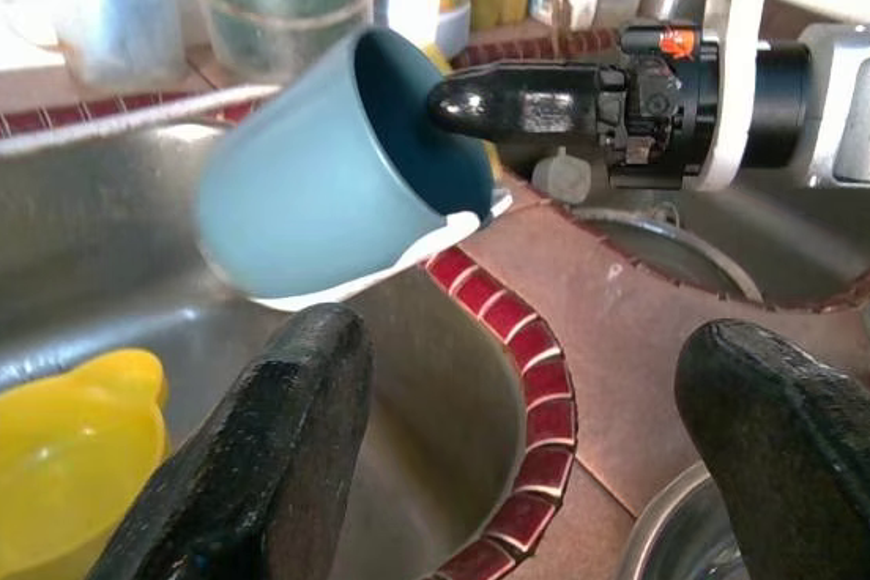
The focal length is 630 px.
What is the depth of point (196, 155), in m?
0.38
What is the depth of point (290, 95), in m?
0.22
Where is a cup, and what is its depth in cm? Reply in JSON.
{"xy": [314, 188], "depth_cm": 21.6}
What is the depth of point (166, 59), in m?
0.38
